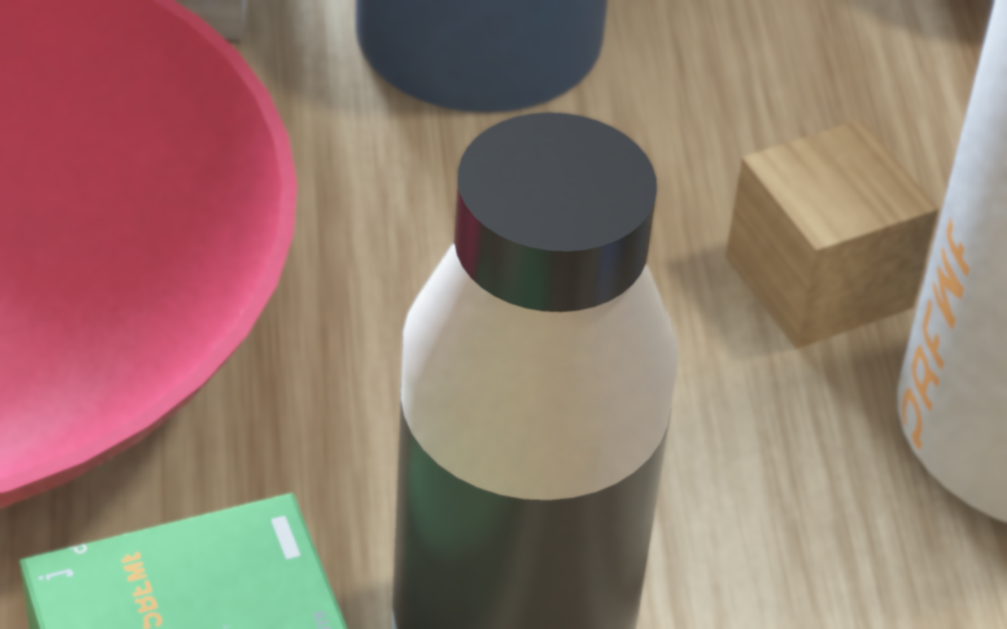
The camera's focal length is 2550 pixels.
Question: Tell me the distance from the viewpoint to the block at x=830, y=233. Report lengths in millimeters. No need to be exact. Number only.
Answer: 506

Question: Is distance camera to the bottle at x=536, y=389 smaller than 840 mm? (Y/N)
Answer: Y

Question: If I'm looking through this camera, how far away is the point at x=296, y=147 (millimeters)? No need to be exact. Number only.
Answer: 557

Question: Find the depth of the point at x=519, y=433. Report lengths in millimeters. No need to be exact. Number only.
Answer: 391

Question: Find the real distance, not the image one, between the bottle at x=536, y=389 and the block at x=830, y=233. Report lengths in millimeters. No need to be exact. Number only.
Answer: 136

